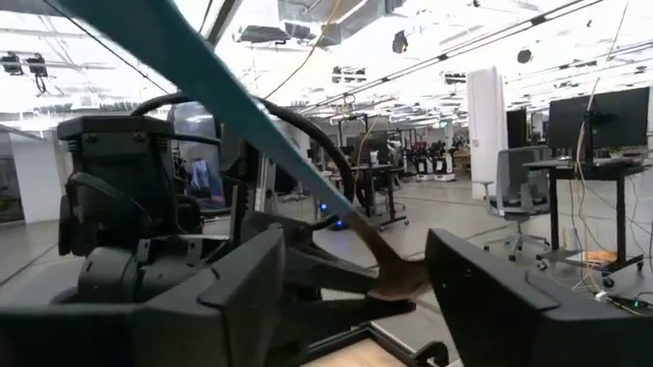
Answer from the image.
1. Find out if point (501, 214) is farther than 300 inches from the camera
No
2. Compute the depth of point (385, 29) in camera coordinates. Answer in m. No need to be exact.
4.52
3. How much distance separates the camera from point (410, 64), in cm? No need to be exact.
534
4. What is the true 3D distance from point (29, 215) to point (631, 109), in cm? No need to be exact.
694
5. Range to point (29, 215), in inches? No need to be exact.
184
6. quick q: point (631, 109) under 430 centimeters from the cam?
Yes
